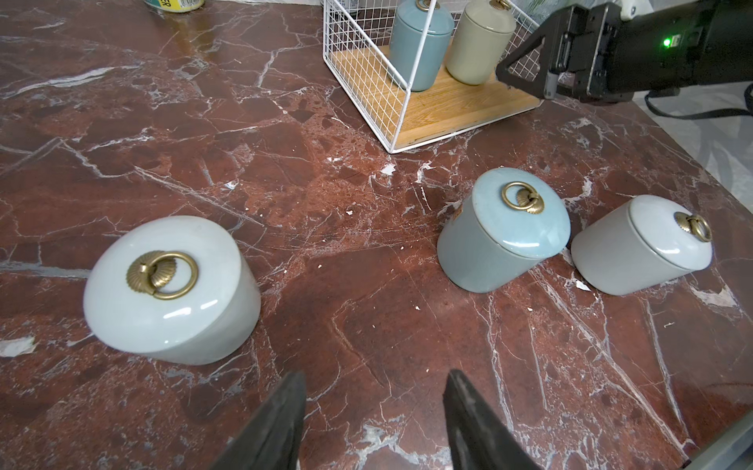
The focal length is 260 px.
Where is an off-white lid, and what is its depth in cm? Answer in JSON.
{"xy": [139, 324], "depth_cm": 12.8}
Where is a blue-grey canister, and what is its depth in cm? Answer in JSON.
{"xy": [508, 227], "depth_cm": 19.4}
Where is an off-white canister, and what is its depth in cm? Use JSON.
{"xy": [641, 247], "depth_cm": 23.6}
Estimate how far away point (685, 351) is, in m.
0.28
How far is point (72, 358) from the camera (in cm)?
18.4
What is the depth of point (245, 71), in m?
0.35
